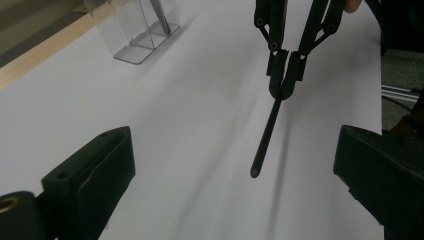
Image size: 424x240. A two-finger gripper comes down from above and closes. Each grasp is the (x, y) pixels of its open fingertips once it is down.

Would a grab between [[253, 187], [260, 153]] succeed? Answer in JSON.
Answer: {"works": false, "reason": "too_narrow"}

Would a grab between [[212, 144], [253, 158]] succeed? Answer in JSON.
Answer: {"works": false, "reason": "finger_hits_object"}

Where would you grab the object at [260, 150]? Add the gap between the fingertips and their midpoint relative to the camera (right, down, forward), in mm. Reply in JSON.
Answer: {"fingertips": [[240, 164], [274, 175]], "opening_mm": 29, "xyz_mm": [38, 41, 182]}

